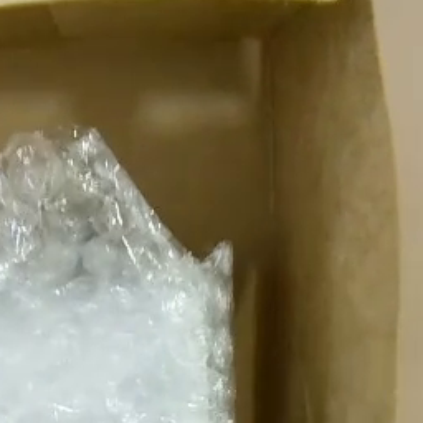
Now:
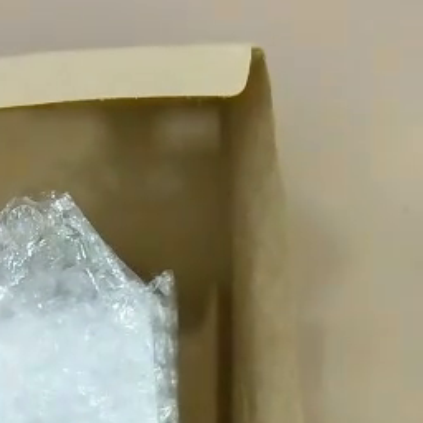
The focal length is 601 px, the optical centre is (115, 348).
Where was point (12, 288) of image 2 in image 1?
[15, 266]
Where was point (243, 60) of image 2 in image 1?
out of view
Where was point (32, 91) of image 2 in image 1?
out of view
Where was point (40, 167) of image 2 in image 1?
[39, 116]
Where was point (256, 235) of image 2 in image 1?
[338, 196]
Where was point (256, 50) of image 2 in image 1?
out of view
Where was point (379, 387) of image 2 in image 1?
out of view
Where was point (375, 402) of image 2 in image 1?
out of view
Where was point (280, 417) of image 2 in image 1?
out of view
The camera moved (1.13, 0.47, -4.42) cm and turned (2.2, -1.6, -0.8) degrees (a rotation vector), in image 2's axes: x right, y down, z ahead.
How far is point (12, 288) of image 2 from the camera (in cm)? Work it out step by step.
In image 1: (15, 266)
Lens distortion: small
Corrected for the turn = (15, 266) rotated by (-2.2, 1.6, 0.8) degrees = (34, 288)
Shift in x = 34 - 12 = 22 px
Pixels from centre = 34 - 115 = -81 px
Depth = (focal length * move right - pixels from centre * move ahead) / shift = (601 * 1.13 - (-81) * (-4.42)) / 22 = (679.13 - 358.02) / 22 = 321.11 / 22 = 14.6 cm
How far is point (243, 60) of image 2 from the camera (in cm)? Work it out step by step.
In image 1: out of view, so can't triangulate
Depth by eye ≈ 12.5 cm
